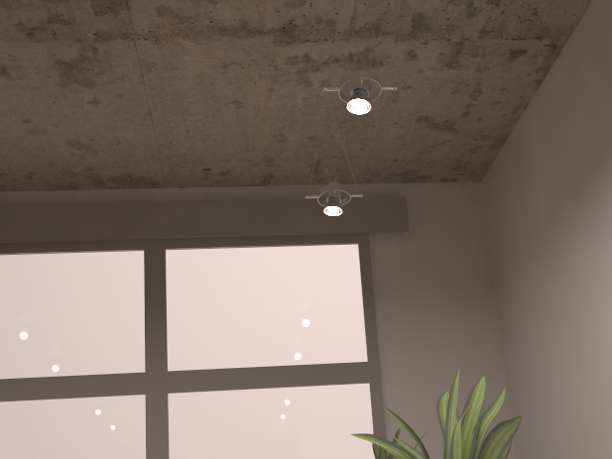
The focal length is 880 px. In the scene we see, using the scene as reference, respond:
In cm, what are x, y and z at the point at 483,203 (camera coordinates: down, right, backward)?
(-13, 89, -439)

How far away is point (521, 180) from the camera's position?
3.81 meters

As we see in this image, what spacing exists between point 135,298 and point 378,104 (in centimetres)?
144

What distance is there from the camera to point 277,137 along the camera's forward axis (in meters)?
3.87

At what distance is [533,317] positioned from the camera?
368 cm

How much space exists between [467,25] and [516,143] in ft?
2.89

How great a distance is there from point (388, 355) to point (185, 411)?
0.97 metres

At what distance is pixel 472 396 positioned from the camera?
8.00ft

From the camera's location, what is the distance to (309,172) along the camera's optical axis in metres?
4.23

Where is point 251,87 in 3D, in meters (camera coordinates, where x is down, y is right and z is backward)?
(-0.55, -0.21, -3.47)

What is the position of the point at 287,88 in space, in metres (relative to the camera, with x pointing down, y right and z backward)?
(-0.55, -0.07, -3.49)

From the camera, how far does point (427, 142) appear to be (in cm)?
399

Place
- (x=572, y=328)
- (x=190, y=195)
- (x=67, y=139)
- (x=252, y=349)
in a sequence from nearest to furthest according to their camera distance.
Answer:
(x=572, y=328) < (x=67, y=139) < (x=252, y=349) < (x=190, y=195)

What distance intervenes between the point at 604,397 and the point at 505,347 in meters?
1.12

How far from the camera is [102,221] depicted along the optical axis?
13.7 ft

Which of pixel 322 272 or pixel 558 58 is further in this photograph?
pixel 322 272

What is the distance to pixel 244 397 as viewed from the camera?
395 centimetres

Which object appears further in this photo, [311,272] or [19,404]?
[311,272]

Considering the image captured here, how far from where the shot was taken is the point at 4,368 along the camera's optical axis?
3.93 metres

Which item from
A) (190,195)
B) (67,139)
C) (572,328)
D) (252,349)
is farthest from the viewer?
(190,195)

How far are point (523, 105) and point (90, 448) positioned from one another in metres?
2.38

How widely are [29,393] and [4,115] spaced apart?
1212 mm
